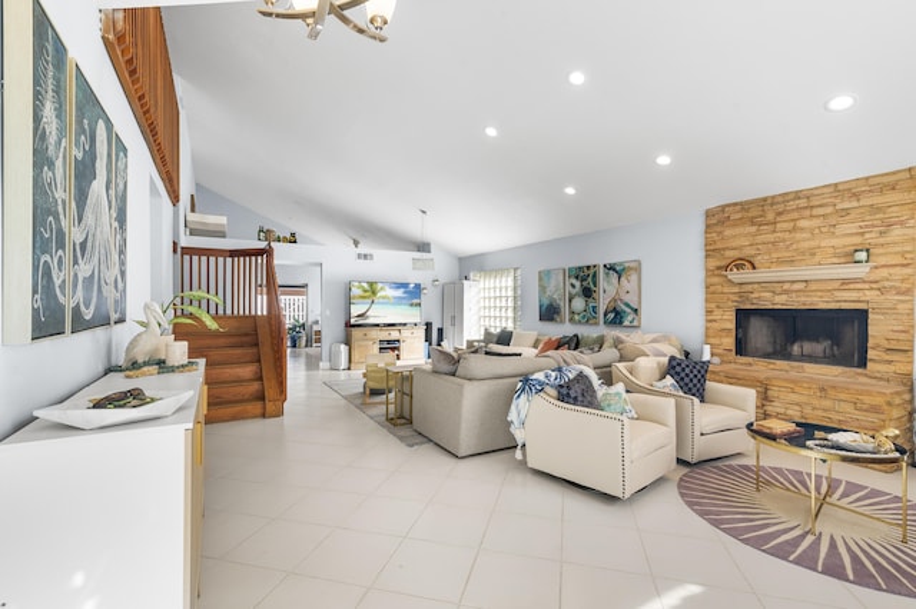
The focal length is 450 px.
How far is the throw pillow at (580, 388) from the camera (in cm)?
343.8
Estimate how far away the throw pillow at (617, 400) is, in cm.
353.9
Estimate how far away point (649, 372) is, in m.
4.46
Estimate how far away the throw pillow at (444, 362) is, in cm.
430.9
